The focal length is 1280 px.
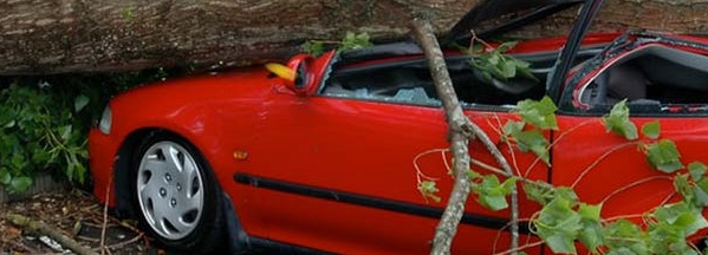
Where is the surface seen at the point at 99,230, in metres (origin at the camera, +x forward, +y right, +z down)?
(6.29, -1.23, 0.50)

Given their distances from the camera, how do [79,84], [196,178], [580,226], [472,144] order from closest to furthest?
[580,226]
[472,144]
[196,178]
[79,84]

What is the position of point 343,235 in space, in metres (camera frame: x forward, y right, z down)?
(5.33, -0.04, 0.45)

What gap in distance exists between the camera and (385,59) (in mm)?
5539

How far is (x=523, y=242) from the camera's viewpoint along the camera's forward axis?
15.6ft

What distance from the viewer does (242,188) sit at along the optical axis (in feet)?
18.4

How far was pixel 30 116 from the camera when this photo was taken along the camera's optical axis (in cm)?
662

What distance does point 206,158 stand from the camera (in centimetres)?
571

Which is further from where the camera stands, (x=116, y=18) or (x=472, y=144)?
(x=116, y=18)

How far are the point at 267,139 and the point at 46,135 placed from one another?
172 centimetres

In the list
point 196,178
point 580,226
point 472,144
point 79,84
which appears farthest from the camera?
point 79,84

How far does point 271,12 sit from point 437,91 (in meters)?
1.41

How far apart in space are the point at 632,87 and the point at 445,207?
886 millimetres

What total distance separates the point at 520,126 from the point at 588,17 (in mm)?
622

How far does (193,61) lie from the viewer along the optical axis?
6.41 m

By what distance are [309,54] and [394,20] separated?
1.59 ft

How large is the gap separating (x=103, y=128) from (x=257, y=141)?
110 centimetres

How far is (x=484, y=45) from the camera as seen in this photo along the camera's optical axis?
5.40 meters

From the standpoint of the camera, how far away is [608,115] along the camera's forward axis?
4550 mm

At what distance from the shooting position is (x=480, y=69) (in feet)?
17.1

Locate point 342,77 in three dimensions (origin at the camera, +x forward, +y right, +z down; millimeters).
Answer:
(5506, -50, -215)

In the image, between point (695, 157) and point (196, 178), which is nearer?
point (695, 157)

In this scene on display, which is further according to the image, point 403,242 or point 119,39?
point 119,39
